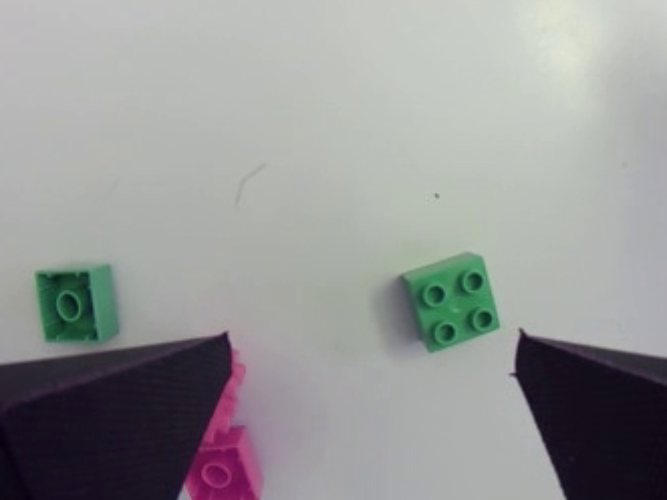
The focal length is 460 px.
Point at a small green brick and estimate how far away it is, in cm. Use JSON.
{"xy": [446, 285], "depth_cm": 17.7}
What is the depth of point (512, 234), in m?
0.20
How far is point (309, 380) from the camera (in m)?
0.19
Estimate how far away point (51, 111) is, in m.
0.18
